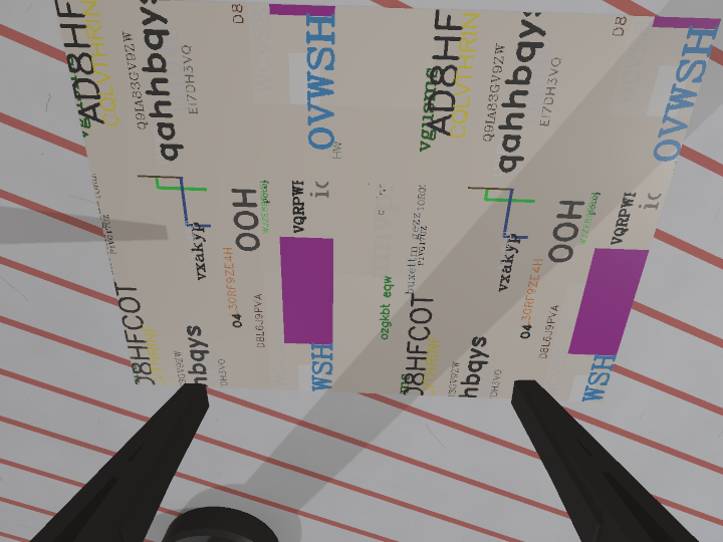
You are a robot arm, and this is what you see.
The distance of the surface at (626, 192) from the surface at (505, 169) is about 64 millimeters.
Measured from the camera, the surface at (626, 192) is 208 millimeters away.
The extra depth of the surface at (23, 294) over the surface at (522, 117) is 41 millimeters.
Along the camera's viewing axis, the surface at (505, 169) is 205 millimeters out.
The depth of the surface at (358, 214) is 215 millimeters.
